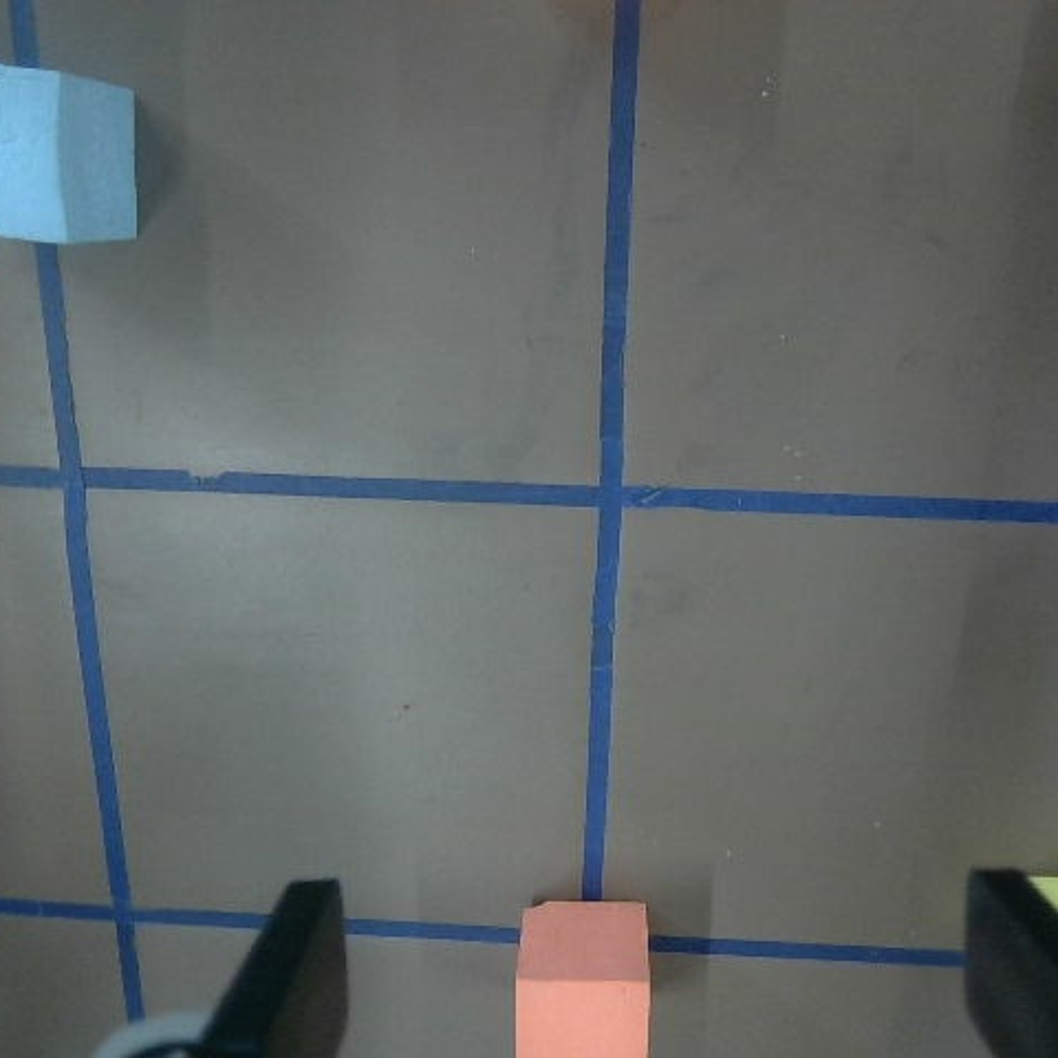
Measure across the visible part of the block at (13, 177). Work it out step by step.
Actual size: about 6.0 cm
Edge pixels: (6, 237), (28, 69)
Apparent size = sqrt((28 - 6)^2 + (237 - 69)^2) = 169 px
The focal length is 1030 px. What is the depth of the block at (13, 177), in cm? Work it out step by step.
Depth = focal length * actual size / apparent size = 1030 * 6.0 / 169 = 36.6 cm
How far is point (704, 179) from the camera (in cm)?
41.5
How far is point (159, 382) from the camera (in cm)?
45.1
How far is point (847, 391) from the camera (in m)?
0.44
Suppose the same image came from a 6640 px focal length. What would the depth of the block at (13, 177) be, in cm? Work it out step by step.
Depth = focal length * actual size / apparent size = 6640 * 6.0 / 169 = 235.7 cm
